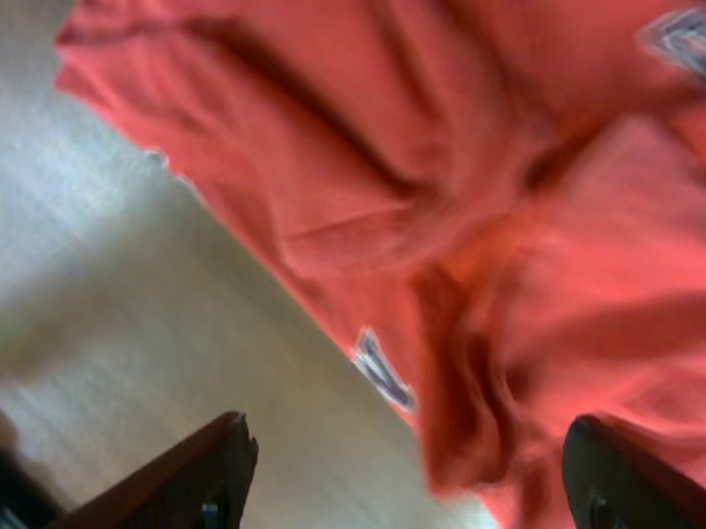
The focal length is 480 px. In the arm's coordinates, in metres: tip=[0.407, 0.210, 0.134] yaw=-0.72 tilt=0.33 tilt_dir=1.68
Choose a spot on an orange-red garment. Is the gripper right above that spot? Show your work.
Orange-red garment: at (590, 232)
Going straight down, the gripper lands at: (476, 288)
Offset right in the image ≈ 0.044 m
Offset up in the image ≈ 0.028 m
Image right, in the arm's axes = (cos(yaw), sin(yaw)) = (cos(-0.72), sin(-0.72)) = (0.752, -0.659)
Image up, in the arm's axes = (-sin(yaw), cos(yaw)) = (0.659, 0.752)
Move = offset right · image right + offset up · image up = 0.044 · (0.752, -0.659) + 0.028 · (0.659, 0.752) = (0.052, -0.008) m
Target = tip + move = (0.407, 0.210) + (0.052, -0.008) = (0.459, 0.202) m
Length of the move = √(0.052² + (-0.008)²) = 0.053 m
Lined up (within 0.02 m)? 0.053 ≥ 0.02, so no
